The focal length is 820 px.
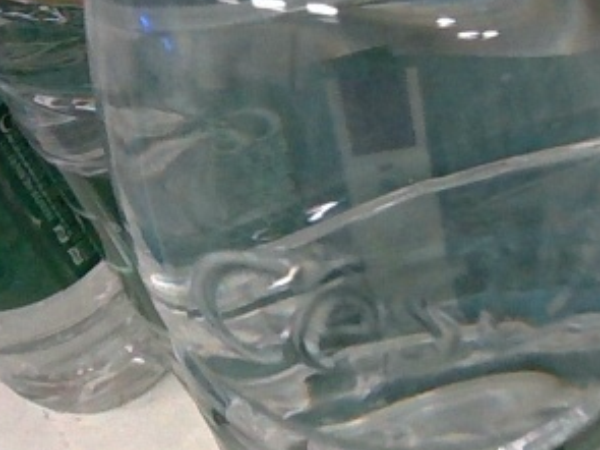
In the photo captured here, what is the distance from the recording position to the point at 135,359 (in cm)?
25.3

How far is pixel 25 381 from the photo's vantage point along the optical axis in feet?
0.847

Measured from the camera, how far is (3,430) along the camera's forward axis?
0.273 m

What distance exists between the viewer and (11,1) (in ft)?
0.506

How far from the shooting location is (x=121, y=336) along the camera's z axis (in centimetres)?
24.4

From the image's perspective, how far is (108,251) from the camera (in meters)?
0.210

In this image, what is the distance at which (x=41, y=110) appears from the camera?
166 millimetres

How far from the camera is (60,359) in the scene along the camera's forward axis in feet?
0.799
